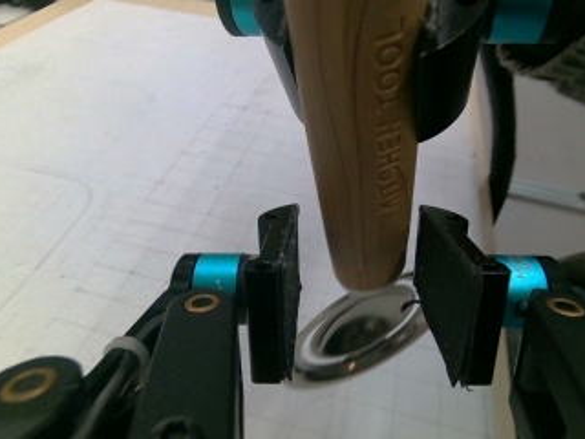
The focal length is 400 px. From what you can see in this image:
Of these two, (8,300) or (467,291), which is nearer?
(467,291)

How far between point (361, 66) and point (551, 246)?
4.089 feet

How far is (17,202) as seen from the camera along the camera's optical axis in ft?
0.945

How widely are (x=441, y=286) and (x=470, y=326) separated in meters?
0.015

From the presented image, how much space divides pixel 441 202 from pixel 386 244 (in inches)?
9.16

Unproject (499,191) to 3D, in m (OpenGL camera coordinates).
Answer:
(0.181, 0.025, -0.333)

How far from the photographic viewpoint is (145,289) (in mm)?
240

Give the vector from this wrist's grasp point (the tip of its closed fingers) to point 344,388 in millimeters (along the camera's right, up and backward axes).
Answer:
(9, -81, -91)

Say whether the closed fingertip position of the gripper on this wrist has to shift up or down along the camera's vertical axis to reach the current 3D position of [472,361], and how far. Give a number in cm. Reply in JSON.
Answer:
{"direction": "down", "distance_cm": 2.2}

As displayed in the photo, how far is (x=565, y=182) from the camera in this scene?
1.296m

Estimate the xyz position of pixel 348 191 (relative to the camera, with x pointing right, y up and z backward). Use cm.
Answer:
(1.2, 0.6, -8.2)

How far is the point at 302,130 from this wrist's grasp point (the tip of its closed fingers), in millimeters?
263

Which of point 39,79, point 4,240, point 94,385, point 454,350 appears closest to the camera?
point 94,385

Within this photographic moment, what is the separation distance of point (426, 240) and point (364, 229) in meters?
0.022

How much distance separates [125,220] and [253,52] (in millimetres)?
276

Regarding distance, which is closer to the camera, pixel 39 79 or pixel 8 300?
pixel 8 300

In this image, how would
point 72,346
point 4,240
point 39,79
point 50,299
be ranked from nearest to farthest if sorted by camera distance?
point 72,346 → point 50,299 → point 4,240 → point 39,79

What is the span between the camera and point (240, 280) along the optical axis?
0.083 m

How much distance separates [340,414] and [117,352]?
0.511 feet

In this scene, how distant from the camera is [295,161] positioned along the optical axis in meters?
0.329

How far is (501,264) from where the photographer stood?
2.90 inches

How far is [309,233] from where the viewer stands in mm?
276

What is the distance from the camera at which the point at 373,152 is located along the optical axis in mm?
75

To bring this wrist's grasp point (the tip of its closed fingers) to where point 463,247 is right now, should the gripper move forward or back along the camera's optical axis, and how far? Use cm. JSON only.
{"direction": "back", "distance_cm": 3.0}

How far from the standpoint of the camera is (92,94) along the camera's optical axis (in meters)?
0.387

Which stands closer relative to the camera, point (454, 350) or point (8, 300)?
point (454, 350)

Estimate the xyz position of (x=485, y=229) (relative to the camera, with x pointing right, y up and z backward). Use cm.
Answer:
(14.5, -0.8, -28.8)
